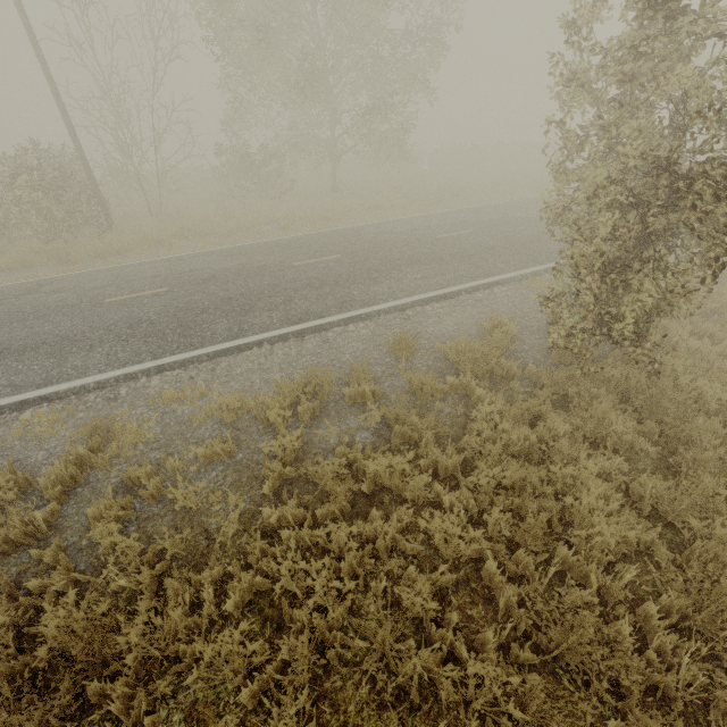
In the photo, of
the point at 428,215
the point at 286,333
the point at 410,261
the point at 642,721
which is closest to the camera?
the point at 642,721

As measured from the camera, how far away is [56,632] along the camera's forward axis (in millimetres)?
2945

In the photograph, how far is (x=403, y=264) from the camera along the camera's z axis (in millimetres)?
10453

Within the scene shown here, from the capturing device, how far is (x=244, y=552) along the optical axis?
13.7 ft

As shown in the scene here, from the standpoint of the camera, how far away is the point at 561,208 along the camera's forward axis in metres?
7.27

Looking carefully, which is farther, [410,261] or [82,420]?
[410,261]

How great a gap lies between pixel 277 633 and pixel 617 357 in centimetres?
672

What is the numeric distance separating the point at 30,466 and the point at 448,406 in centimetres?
619

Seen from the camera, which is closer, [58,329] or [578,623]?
[578,623]

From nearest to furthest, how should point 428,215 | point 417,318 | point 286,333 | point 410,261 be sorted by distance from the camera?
point 286,333 → point 417,318 → point 410,261 → point 428,215

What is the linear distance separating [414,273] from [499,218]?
6.42 metres

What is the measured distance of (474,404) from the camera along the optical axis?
5.84 m

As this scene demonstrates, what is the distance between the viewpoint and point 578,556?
3654 mm

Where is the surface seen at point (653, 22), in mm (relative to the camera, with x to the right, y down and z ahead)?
(3933, -4626, 4926)

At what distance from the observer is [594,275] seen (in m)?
4.86

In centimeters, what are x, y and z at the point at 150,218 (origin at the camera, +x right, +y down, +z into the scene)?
(-1011, -687, 1725)

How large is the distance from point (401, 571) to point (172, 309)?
7.74m

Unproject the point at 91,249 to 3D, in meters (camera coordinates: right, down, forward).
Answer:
(-10.73, -4.50, 14.34)

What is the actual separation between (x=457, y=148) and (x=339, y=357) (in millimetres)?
26763

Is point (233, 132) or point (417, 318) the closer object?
point (417, 318)

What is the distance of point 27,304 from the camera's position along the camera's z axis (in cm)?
935

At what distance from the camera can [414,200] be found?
1812 cm
